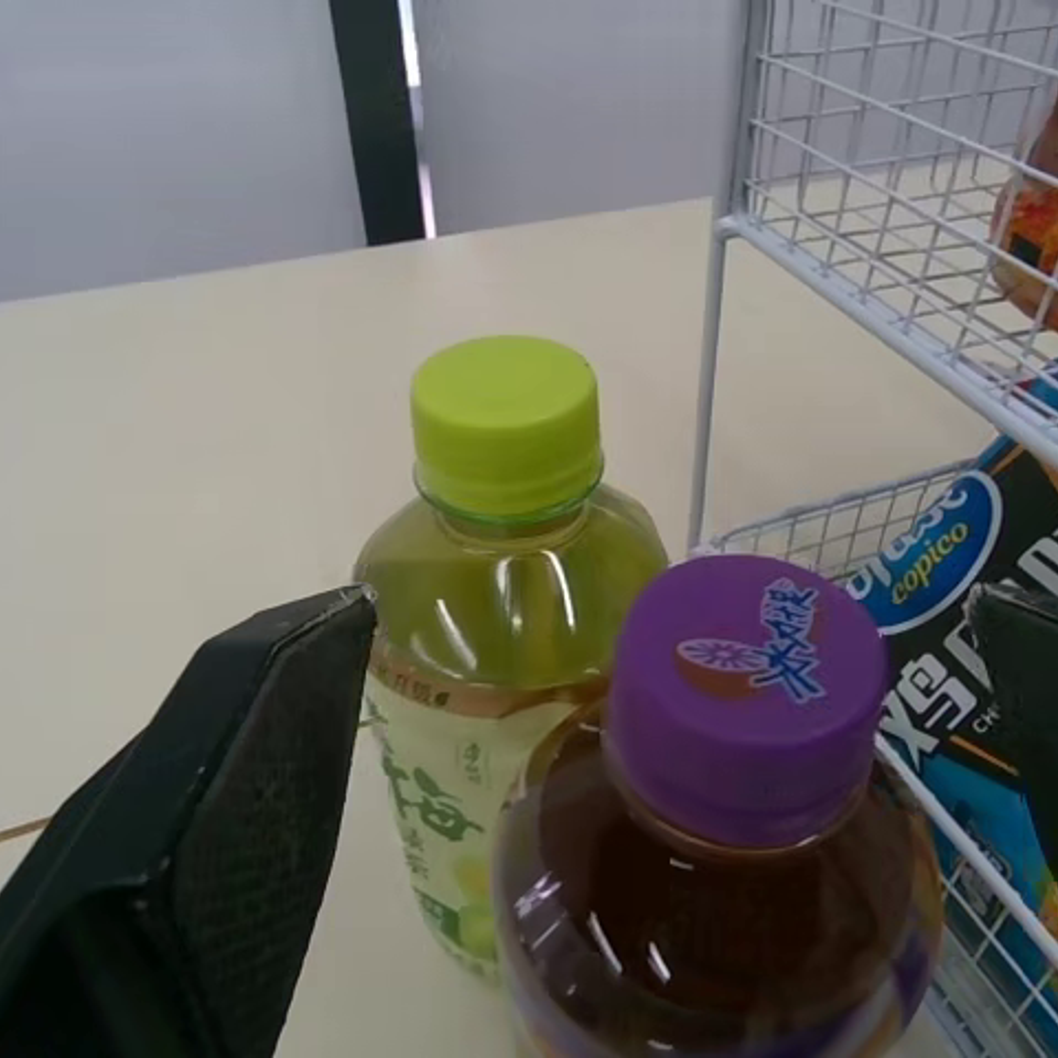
If the photo were cut along a vertical line running between the yellow cap at pixel (x=503, y=406) and the purple cap at pixel (x=748, y=688), which piece would hold the purple cap at pixel (x=748, y=688), the right or left one?
=> right
With a depth crop keeping only points closer than some threshold, which of the yellow-capped bottle at pixel (x=508, y=574) or the purple cap at pixel (x=748, y=688) could be kept while the other is removed?
=> the purple cap
For a viewer looking at a mirror reflection of this photo, which item sits on the left-hand side, the yellow-capped bottle at pixel (x=508, y=574) or the purple cap at pixel (x=748, y=688)?
=> the purple cap
